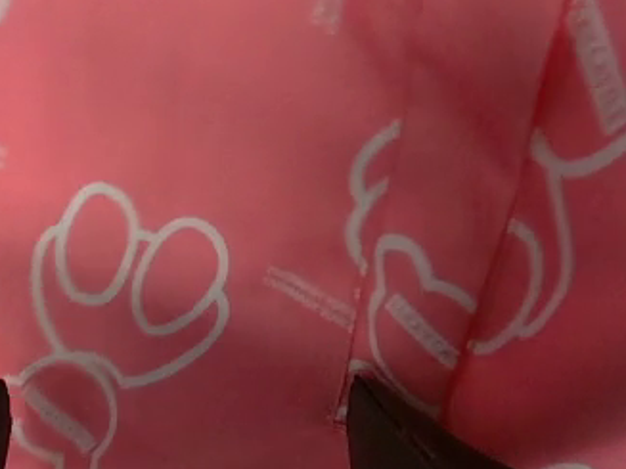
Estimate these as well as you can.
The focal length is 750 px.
Work out how far the spot at 362,251 is from the spot at 52,133. Give it in millimetres. Digits only. 62
Work out how far the spot at 521,152 is from the spot at 75,343. Give it in millimetres. Digits only. 91
Work out how far the spot at 508,75 is from the spot at 27,106. Give it in millimetres. Digits only. 84
Would you say the spot at 508,75 or the spot at 75,343 is farther from the camera? spot at 75,343
Tell me the distance from the viewpoint to the spot at 48,175. Give it in millimetres. Digits only. 140
How far does the camera sit from the spot at 362,251? Give it in millimetres. Digits only. 136
Is the spot at 52,133 out past 200 mm from the camera? no
